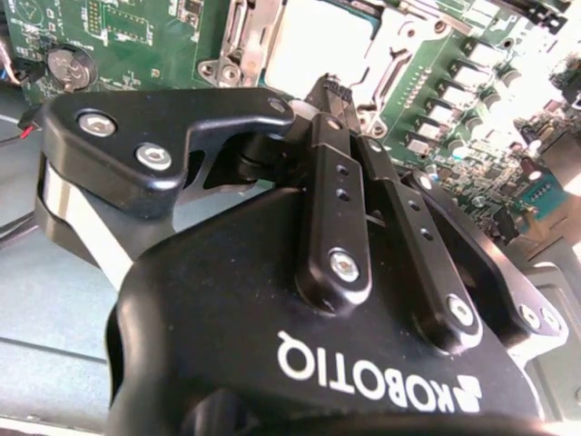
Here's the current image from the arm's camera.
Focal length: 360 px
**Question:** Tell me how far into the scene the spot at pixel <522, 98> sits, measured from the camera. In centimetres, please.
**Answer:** 17.6 cm

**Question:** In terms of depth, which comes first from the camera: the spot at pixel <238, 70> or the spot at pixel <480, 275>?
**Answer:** the spot at pixel <480, 275>

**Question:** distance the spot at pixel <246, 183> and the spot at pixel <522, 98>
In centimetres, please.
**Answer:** 15.1 cm

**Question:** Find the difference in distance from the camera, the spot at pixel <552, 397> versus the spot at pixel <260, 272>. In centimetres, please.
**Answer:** 9.5 cm

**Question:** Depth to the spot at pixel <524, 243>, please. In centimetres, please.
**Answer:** 21.3 cm

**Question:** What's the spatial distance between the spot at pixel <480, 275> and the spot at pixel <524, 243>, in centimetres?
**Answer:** 14.9 cm

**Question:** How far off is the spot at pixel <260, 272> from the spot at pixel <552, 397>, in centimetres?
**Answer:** 16.9 cm

